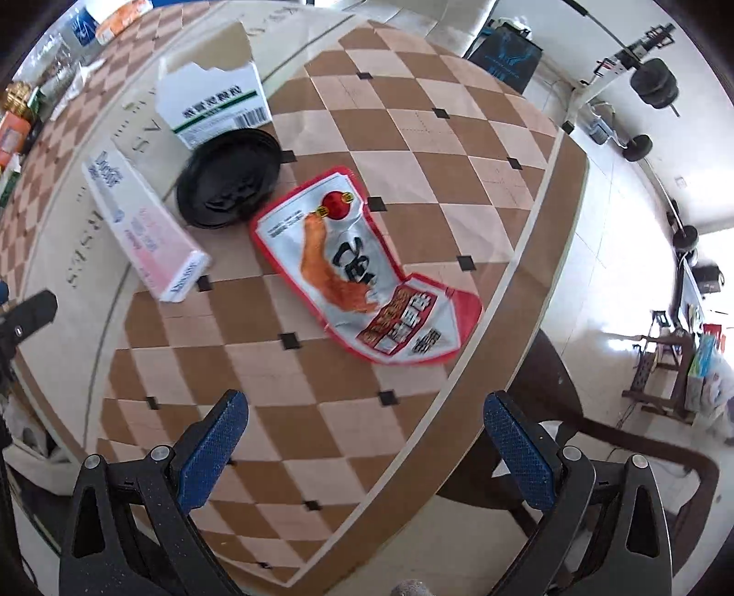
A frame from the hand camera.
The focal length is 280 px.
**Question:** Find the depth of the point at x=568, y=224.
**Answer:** The depth is 226 mm.

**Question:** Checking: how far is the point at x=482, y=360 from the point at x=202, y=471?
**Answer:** Straight line: 214 mm.

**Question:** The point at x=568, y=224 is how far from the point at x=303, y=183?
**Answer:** It's about 260 mm.

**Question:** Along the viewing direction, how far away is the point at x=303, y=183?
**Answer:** Depth: 206 mm.

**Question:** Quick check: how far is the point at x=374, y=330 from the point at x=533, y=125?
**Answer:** 285 mm or so.

